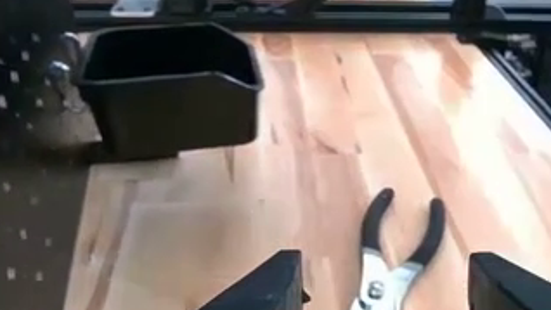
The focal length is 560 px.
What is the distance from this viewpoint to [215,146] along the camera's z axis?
374 mm

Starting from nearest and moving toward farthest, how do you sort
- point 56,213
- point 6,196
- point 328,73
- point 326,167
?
point 6,196
point 56,213
point 326,167
point 328,73

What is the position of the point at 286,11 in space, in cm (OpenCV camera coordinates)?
(1.6, -17.7, 70.7)

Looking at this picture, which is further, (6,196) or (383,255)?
(383,255)

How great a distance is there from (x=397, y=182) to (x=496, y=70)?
10.60 inches

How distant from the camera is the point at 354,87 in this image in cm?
57.5

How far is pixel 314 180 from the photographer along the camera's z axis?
0.429m

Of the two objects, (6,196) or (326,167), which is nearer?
(6,196)

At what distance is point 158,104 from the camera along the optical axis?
1.140 ft

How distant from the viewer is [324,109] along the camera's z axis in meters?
0.533

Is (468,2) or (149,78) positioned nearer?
(149,78)

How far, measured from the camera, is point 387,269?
1.096ft

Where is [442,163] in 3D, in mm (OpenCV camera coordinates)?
(138, 7, 450)

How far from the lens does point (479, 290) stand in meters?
0.096

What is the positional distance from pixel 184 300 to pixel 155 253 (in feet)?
0.154

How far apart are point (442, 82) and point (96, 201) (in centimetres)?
36.7

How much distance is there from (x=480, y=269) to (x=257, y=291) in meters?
0.040

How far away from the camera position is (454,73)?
0.608 meters

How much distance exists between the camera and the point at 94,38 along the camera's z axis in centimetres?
39.1

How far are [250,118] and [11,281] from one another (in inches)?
6.84

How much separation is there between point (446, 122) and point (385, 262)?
8.25 inches

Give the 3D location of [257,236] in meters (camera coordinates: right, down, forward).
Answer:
(-0.011, 0.054, 0.375)

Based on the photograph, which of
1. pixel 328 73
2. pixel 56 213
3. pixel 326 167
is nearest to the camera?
pixel 56 213
